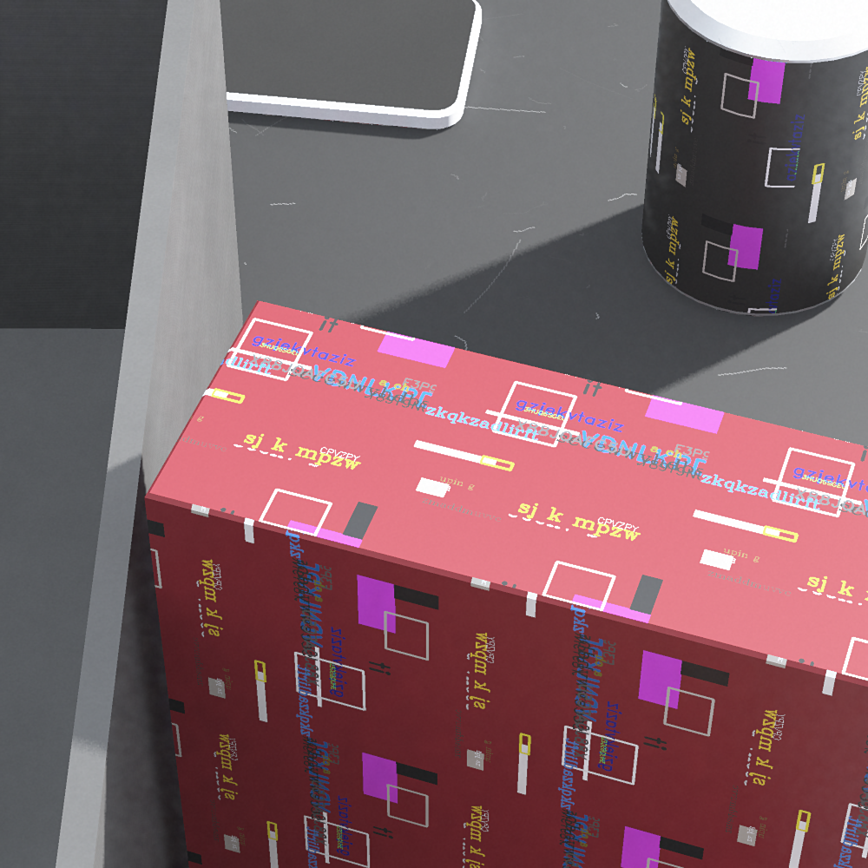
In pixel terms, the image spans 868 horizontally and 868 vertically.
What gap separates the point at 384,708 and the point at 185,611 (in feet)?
0.145

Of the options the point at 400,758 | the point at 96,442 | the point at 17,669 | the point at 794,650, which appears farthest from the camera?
the point at 96,442

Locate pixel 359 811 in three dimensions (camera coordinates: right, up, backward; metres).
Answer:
(-0.016, -0.080, -0.520)

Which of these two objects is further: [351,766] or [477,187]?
[477,187]

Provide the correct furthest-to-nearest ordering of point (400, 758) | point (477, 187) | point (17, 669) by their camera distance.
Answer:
point (477, 187) → point (17, 669) → point (400, 758)

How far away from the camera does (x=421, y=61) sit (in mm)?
870

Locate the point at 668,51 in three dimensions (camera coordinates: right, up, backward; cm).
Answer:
(7.1, 11.6, -74.1)

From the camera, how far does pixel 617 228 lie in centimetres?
82.1

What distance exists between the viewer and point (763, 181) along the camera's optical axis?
74.6 cm

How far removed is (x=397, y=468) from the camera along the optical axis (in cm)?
47.3

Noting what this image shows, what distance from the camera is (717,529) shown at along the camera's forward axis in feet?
1.518

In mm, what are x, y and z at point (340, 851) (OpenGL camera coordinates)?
(-20, -91, -533)

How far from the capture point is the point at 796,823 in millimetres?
473

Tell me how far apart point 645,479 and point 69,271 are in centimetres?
33.6

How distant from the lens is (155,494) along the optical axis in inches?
18.44

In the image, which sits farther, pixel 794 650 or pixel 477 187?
pixel 477 187

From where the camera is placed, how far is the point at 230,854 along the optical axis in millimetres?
549

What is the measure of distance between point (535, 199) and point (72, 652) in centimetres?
24.1

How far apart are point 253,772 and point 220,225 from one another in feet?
0.742

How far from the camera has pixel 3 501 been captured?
2.395ft

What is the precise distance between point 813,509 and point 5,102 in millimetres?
337

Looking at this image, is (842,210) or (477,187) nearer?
(842,210)
